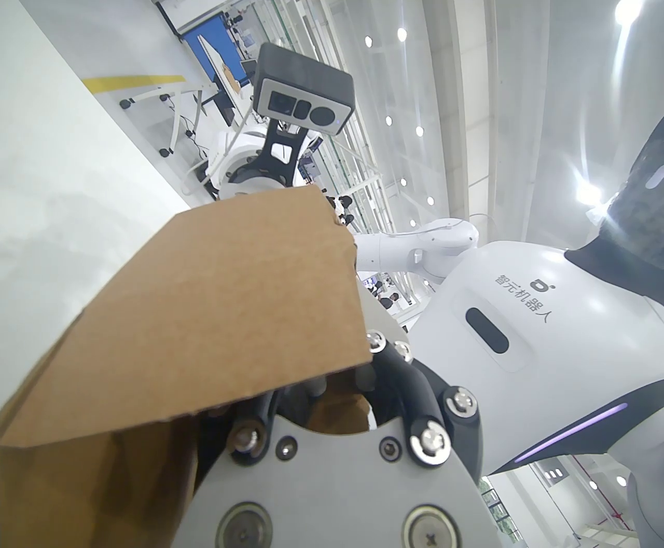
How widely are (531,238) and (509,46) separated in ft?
10.485

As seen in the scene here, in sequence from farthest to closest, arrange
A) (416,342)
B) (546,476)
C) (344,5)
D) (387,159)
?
(387,159) > (344,5) > (546,476) > (416,342)

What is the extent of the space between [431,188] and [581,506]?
6.386 m

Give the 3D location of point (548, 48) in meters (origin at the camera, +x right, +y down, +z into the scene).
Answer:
(2.836, -3.058, 2.940)

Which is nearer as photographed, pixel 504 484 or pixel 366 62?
pixel 504 484

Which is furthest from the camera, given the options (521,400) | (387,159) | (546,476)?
(387,159)

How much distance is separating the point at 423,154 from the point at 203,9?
15.468 feet

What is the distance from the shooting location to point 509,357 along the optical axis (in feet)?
0.900

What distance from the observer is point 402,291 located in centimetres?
486.0

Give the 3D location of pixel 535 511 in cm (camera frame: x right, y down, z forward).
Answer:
(307.5, 371.2, 341.5)

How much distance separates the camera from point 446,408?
71 millimetres

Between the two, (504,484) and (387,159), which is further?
(387,159)

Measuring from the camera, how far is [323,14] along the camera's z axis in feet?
14.120

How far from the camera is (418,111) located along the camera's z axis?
4915mm

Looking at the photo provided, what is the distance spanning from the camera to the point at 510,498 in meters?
3.588

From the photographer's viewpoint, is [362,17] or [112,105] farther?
[362,17]

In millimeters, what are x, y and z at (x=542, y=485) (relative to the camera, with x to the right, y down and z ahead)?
(3245, 3375, 3552)

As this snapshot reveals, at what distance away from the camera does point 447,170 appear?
16.969ft

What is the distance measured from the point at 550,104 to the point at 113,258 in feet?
16.685

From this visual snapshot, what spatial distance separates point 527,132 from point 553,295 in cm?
499.7

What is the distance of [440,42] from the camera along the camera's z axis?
3.854 metres

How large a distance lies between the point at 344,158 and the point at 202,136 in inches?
141.94

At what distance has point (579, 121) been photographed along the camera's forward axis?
119.06 inches
